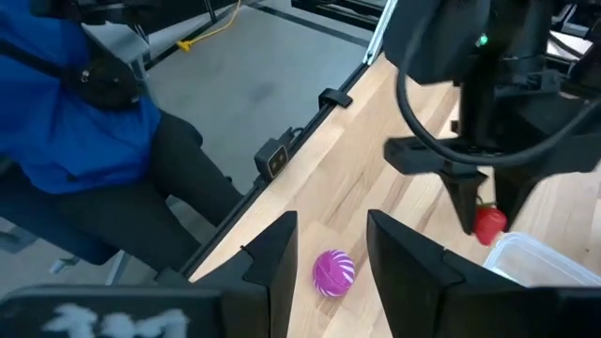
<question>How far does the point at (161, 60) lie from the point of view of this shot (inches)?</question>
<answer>It's roughly 81 in from the lens.</answer>
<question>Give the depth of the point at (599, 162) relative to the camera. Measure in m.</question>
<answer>Depth: 0.20 m.</answer>
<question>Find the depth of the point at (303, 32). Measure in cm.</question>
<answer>It's about 214 cm away.</answer>
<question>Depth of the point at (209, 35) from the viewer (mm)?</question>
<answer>I'd say 2195 mm.</answer>
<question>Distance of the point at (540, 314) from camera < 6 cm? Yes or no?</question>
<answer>yes</answer>
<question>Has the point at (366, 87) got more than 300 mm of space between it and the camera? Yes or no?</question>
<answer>yes</answer>
